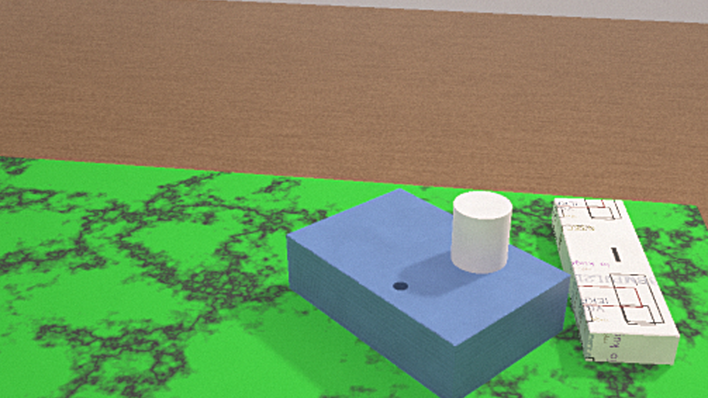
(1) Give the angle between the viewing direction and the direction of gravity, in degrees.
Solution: 62 deg.
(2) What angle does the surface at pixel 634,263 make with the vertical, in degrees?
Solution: 90 deg.
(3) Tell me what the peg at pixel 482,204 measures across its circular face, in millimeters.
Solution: 36 millimeters.
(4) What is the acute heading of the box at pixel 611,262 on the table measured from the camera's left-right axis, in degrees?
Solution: 84 deg.
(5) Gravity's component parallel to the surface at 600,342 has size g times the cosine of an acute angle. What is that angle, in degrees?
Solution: 0 deg.
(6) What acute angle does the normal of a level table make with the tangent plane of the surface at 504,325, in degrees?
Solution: 1 deg.
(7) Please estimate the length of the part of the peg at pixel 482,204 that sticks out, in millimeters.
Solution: 40 millimeters.
